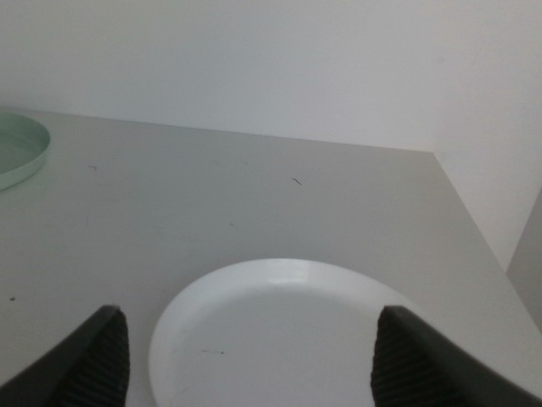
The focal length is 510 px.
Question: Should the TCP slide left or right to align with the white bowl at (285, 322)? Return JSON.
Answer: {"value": "right"}

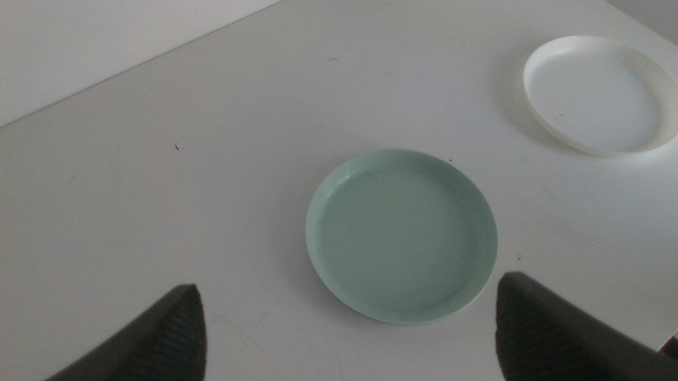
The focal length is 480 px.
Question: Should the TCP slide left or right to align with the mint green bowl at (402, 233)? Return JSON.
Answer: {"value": "right"}

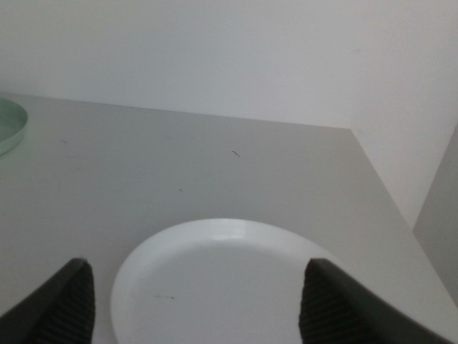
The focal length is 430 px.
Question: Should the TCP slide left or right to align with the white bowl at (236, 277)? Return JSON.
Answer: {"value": "right"}

